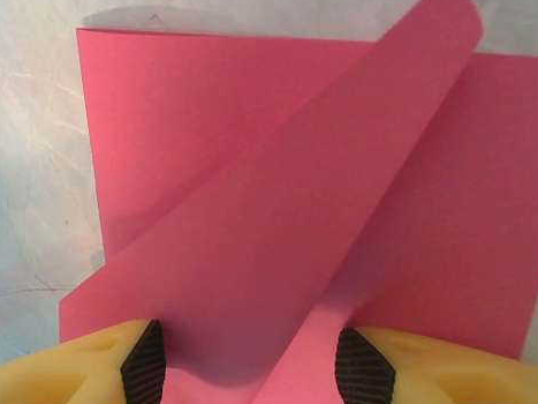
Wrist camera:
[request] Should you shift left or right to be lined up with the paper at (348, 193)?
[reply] Pretty sure it's right.
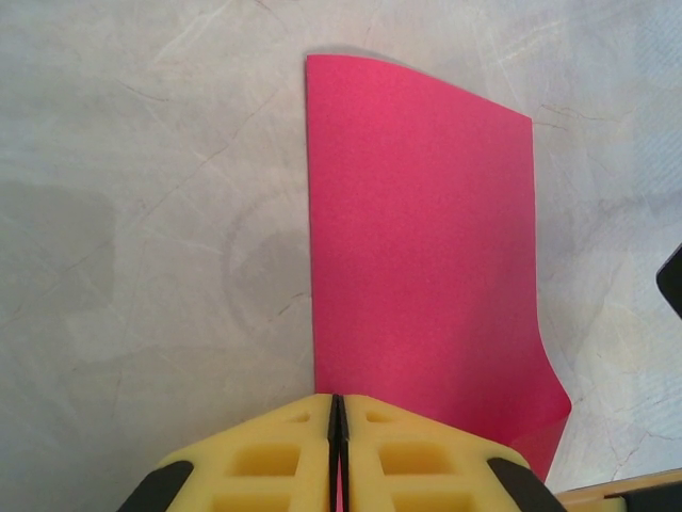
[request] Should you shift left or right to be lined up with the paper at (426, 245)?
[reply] Pretty sure it's right.
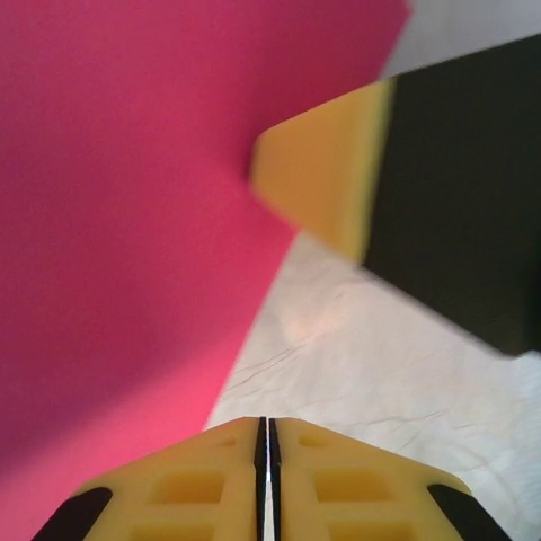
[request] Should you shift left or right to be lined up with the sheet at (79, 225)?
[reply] Pretty sure it's left.
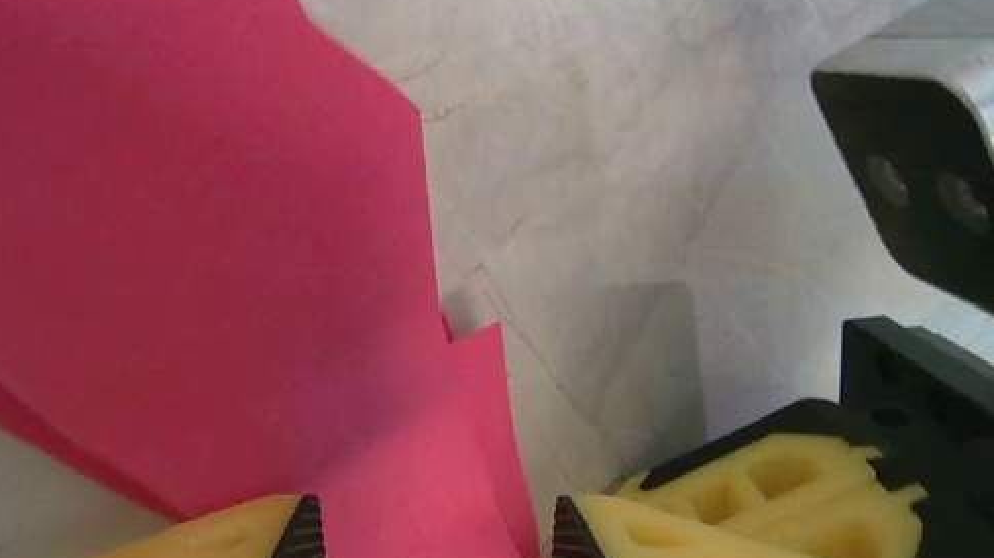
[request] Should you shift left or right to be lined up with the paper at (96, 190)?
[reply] Pretty sure it's left.
